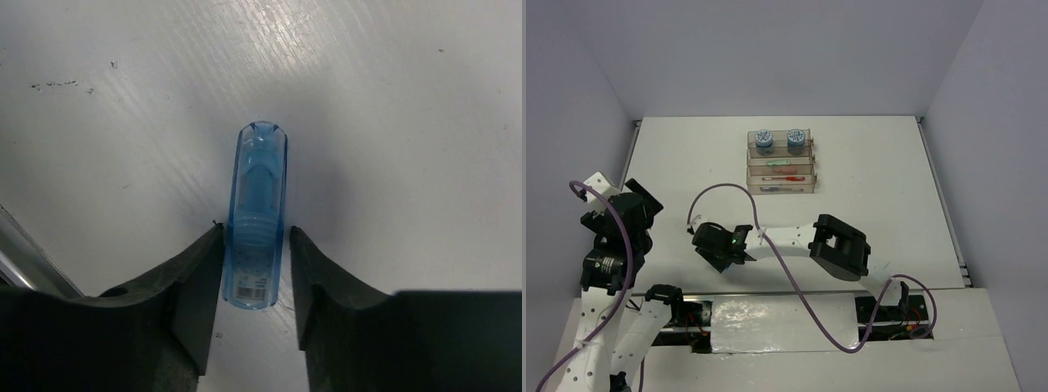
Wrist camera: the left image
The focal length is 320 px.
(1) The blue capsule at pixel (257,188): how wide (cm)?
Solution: About 2.3 cm.
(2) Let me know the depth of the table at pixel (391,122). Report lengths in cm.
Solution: About 13.2 cm.
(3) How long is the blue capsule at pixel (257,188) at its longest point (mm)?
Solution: About 83 mm.
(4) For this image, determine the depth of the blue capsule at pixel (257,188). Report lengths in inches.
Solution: About 5.2 in.
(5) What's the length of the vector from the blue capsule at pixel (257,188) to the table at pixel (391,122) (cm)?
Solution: About 6.2 cm.
